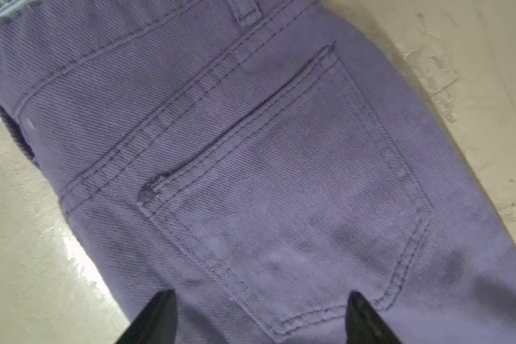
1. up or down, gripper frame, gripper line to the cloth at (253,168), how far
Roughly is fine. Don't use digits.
Eight millimetres up.
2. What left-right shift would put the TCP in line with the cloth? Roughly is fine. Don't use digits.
Six millimetres to the left.
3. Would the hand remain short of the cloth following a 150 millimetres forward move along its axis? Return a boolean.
False
